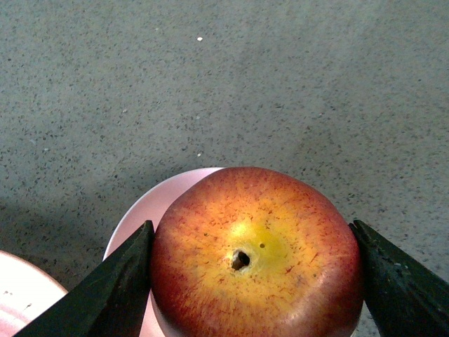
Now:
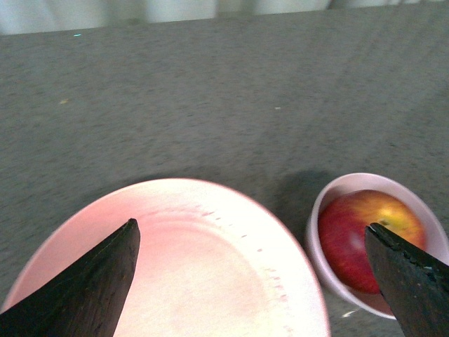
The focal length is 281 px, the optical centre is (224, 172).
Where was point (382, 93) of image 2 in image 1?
[267, 35]
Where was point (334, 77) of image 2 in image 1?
[200, 25]
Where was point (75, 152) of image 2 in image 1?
out of view
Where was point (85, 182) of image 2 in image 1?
out of view
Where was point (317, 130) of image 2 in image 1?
[168, 105]
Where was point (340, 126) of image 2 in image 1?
[204, 92]
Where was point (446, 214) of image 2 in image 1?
[352, 192]
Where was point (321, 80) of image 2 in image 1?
[181, 32]
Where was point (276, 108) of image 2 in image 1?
[107, 85]
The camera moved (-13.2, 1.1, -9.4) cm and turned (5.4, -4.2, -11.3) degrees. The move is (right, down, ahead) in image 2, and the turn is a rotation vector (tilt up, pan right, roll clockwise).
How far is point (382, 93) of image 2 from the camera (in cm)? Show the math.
In image 1: (267, 35)
Lens distortion: small
With the camera's turn undone = (267, 35) rotated by (-5.4, 4.2, 11.3) degrees = (309, 77)
Parallax in x = 309 - 382 = -73 px
Pixels from centre = 309 - 224 = 85 px
Depth = (focal length * move right - pixels from centre * move ahead) / parallax = (281 * (-13.2) - 85 * (-9.4)) / (-73) = (-3709.2 - (-799)) / (-73) = -2910.2 / (-73) = 39.9 cm
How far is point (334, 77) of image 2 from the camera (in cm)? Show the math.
In image 1: (200, 25)
Lens distortion: small
With the camera's turn undone = (200, 25) rotated by (-5.4, 4.2, 11.3) degrees = (247, 57)
Parallax in x = 247 - 334 = -87 px
Pixels from centre = 247 - 224 = 23 px
Depth = (focal length * move right - pixels from centre * move ahead) / parallax = (281 * (-13.2) - 23 * (-9.4)) / (-87) = (-3709.2 - (-216.2)) / (-87) = -3493 / (-87) = 40.1 cm
